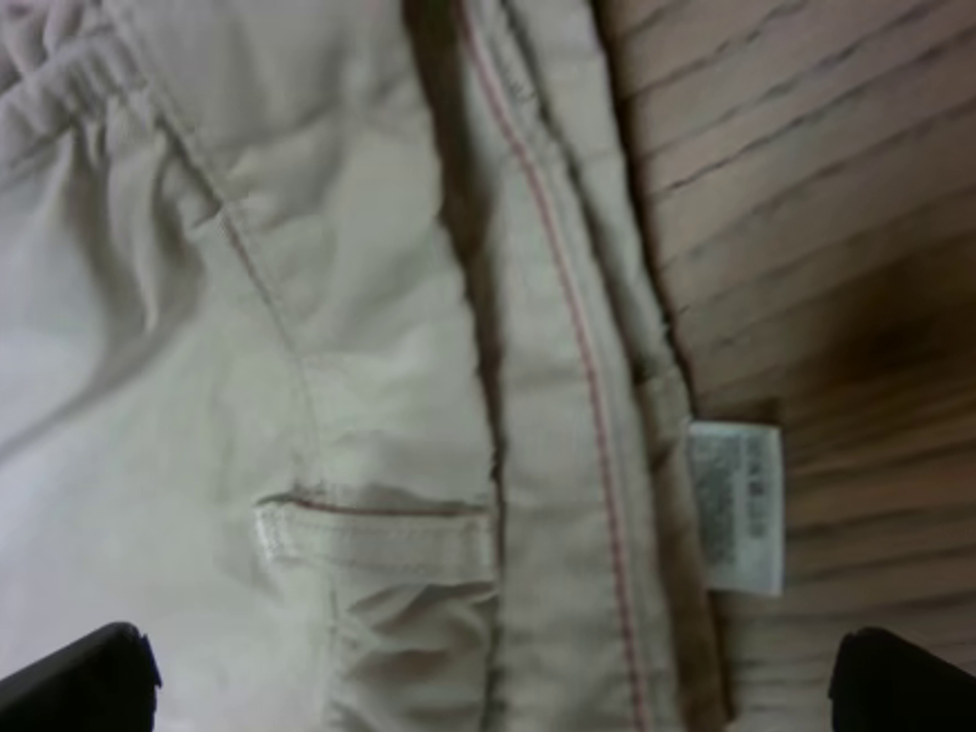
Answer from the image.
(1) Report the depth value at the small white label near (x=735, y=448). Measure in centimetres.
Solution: The depth is 14.2 centimetres.
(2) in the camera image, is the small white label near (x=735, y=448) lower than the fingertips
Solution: No.
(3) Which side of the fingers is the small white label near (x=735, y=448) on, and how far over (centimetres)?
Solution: Roughly 4.7 centimetres right.
